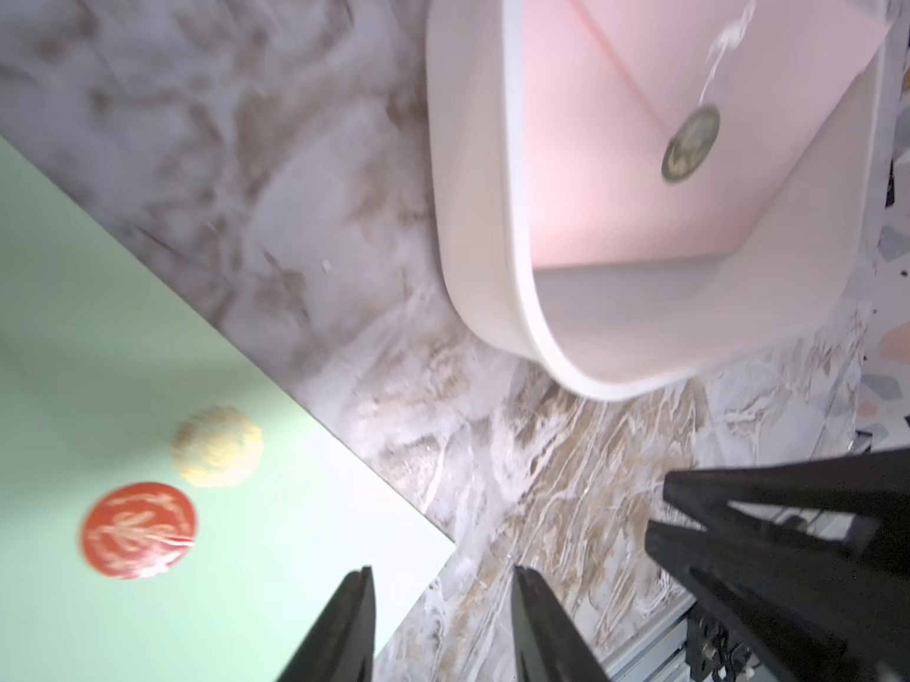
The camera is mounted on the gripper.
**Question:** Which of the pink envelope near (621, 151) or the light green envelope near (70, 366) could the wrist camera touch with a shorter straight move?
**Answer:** The light green envelope

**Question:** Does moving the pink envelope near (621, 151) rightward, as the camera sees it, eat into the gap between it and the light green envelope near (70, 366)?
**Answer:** No

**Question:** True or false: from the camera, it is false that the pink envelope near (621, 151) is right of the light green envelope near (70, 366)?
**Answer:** False

